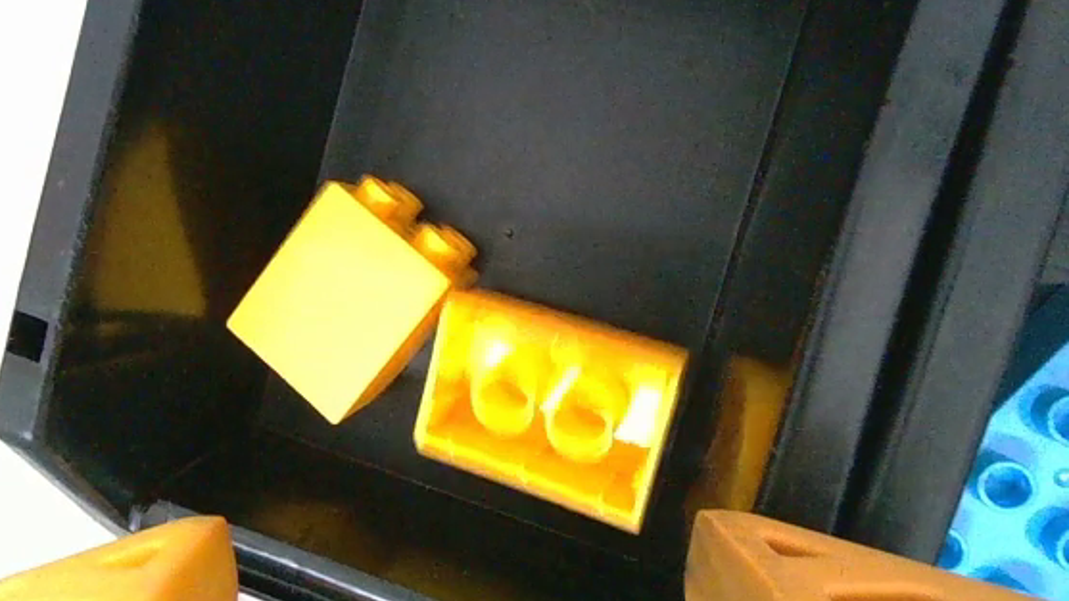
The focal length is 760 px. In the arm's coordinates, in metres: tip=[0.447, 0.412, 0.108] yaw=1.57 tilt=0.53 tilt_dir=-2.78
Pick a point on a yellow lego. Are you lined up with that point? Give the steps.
Yellow lego: at (551, 404)
Where the gripper would land: (506, 476)
Error right in the image ≈ 0.008 m
Error up in the image ≈ 0.012 m
Image right, in the arm's axes = (cos(yaw), sin(yaw)) = (cos(1.57), sin(1.57)) = (0.001, 1.000)
Image up, in the arm's axes = (-sin(yaw), cos(yaw)) = (-1.000, 0.001)
Move = error right · image right + error up · image up = 0.008 · (0.001, 1.000) + 0.012 · (-1.000, 0.001) = (-0.012, 0.008) m
Target = tip + move = (0.447, 0.412) + (-0.012, 0.008) = (0.435, 0.420) m
Distance to move = √((-0.012)² + 0.008²) = 0.014 m
Lined up (within 0.02 m)? 0.014 < 0.02, so yes
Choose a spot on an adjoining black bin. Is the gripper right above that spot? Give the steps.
Adjoining black bin: at (678, 54)
Where the gripper would land: (506, 476)
Error right in the image ≈ 0.034 m
Error up in the image ≈ 0.084 m
Image right, in the arm's axes = (cos(yaw), sin(yaw)) = (cos(1.57), sin(1.57)) = (0.001, 1.000)
Image up, in the arm's axes = (-sin(yaw), cos(yaw)) = (-1.000, 0.001)
Move = error right · image right + error up · image up = 0.034 · (0.001, 1.000) + 0.084 · (-1.000, 0.001) = (-0.084, 0.034) m
Target = tip + move = (0.447, 0.412) + (-0.084, 0.034) = (0.363, 0.446) m
Distance to move = √((-0.084)² + 0.034²) = 0.091 m
Lined up (within 0.02 m)? 0.091 ≥ 0.02, so no
